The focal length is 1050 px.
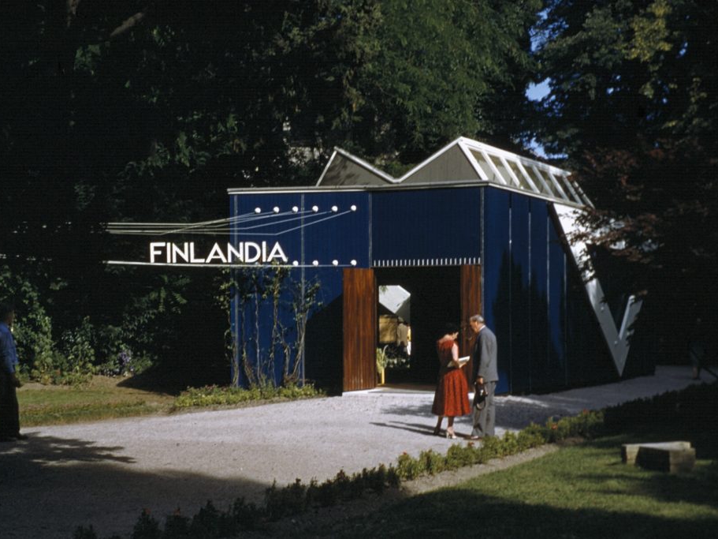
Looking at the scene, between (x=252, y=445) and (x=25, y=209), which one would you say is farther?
(x=252, y=445)

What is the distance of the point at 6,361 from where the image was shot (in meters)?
14.4

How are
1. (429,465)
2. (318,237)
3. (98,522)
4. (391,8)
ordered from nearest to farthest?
1. (98,522)
2. (429,465)
3. (318,237)
4. (391,8)

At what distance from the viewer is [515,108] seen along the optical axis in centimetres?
4199

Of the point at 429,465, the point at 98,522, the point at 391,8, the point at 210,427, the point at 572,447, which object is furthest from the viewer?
the point at 391,8

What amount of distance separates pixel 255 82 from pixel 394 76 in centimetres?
1855

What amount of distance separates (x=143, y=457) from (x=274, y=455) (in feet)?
5.30

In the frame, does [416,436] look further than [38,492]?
Yes

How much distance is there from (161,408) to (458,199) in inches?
284

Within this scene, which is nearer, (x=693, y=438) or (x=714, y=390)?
(x=693, y=438)

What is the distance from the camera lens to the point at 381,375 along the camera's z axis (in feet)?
78.1

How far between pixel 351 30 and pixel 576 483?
34.3ft

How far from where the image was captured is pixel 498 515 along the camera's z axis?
8.73m

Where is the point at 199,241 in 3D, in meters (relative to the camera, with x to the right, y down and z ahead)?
(-4.14, -0.71, 27.07)

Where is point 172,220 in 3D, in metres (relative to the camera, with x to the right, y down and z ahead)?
(-4.97, -1.30, 27.85)

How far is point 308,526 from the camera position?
848cm

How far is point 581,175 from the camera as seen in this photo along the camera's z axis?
609 inches

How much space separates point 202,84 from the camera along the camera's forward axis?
36.9ft

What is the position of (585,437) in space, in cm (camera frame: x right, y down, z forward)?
(317, 235, 1467)

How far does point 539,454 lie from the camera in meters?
13.0

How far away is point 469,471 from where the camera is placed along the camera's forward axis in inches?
458

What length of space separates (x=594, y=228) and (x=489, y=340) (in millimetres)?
2265

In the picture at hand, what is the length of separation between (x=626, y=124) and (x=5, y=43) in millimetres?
31758
